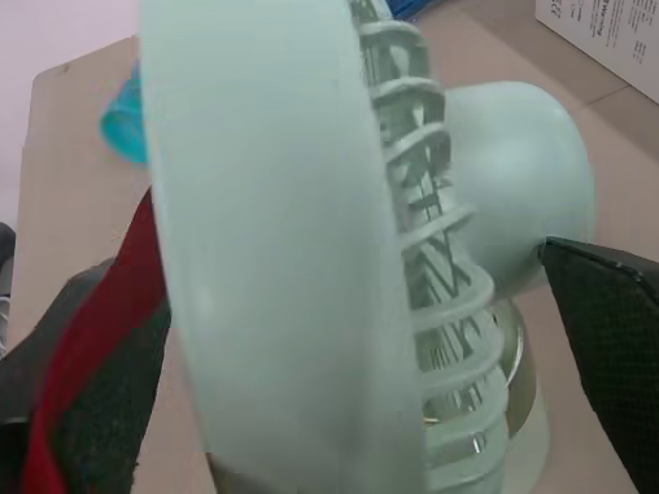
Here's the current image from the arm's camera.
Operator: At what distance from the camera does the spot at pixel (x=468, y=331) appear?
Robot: The spot at pixel (x=468, y=331) sits about 6.8 cm away.
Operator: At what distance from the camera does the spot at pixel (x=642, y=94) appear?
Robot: The spot at pixel (x=642, y=94) sits about 34.5 cm away.
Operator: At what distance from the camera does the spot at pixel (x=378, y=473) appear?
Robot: The spot at pixel (x=378, y=473) sits about 6.0 cm away.
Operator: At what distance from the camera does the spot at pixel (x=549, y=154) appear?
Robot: The spot at pixel (x=549, y=154) sits about 10.2 cm away.
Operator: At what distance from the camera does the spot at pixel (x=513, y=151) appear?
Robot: The spot at pixel (x=513, y=151) sits about 10.0 cm away.
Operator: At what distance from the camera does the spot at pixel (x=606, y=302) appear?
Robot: The spot at pixel (x=606, y=302) sits about 7.7 cm away.
